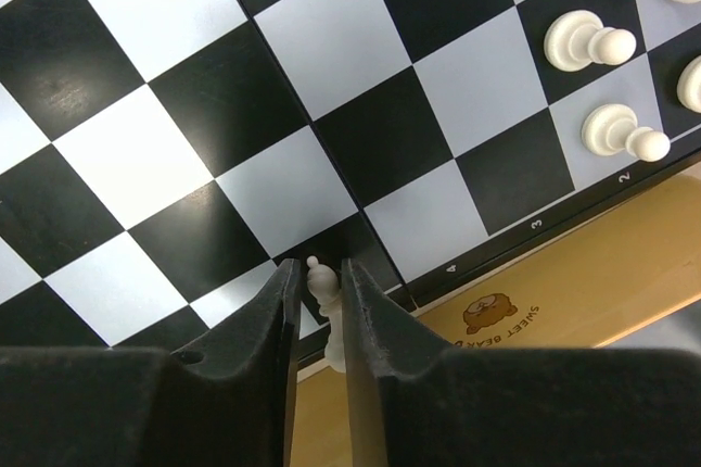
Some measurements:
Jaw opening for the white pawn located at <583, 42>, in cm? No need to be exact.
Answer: 2 centimetres
